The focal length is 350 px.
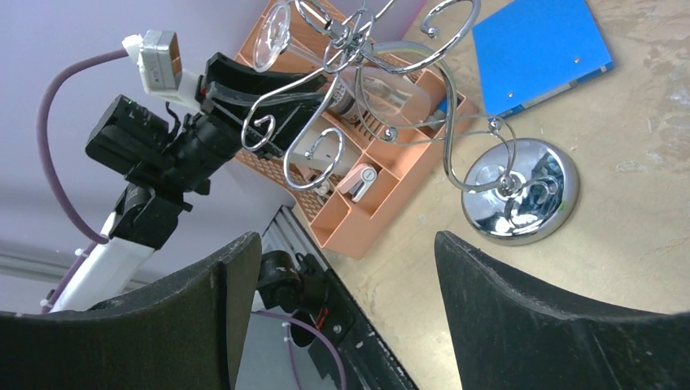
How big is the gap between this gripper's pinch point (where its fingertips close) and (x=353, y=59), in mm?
169

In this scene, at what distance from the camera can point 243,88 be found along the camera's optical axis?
0.36m

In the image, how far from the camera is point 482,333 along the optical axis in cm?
9.7

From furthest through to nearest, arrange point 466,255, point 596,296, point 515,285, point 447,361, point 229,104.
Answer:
1. point 447,361
2. point 596,296
3. point 229,104
4. point 466,255
5. point 515,285

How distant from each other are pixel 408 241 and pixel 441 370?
193 mm

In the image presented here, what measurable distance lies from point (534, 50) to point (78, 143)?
78.2cm

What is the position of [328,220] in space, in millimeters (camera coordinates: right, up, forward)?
(-41, -35, 624)

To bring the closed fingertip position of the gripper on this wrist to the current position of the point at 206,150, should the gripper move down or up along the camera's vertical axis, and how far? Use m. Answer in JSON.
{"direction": "up", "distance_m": 0.067}

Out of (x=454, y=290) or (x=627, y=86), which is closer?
(x=454, y=290)

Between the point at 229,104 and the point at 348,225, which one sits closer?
the point at 229,104

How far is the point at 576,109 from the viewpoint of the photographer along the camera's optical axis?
0.45 m

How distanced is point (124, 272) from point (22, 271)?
44.6 cm

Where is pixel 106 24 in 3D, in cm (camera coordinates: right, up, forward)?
(-40.2, 28.9, 57.2)

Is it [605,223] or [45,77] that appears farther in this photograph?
[45,77]

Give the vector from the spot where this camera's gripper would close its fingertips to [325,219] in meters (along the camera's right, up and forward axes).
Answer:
(-0.044, -0.018, 0.472)

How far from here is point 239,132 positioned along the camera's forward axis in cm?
35.2

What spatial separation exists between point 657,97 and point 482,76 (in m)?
0.23

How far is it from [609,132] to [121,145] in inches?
21.14

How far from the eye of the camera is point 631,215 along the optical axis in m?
0.37

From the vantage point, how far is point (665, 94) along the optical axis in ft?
1.27

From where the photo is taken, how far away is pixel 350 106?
72.9 cm

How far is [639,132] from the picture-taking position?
0.39 metres

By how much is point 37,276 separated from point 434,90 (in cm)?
84.0

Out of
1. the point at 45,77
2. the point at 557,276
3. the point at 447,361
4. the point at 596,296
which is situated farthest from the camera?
the point at 45,77

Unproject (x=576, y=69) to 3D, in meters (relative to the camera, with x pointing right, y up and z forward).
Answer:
(0.289, 0.170, 0.450)

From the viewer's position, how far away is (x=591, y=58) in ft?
1.45

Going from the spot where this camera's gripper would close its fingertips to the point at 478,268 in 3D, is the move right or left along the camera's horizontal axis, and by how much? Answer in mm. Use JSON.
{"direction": "right", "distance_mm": 38}
